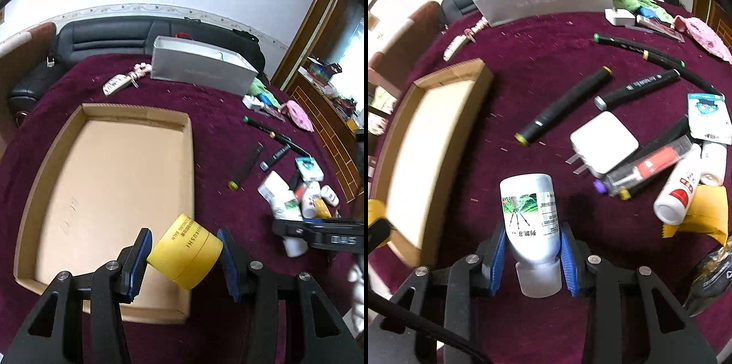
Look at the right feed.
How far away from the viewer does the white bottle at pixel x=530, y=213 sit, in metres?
It's 0.092 metres away.
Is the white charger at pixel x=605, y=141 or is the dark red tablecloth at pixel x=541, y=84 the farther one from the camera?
The dark red tablecloth, I'd say.
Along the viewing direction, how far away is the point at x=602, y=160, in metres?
Maybe 0.141 metres.
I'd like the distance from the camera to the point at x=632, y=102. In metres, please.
Maybe 0.168 metres.
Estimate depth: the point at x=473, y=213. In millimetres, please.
About 183 millimetres.
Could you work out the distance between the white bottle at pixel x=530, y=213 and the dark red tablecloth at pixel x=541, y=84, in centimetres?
Roughly 17.9 centimetres in a straight line.
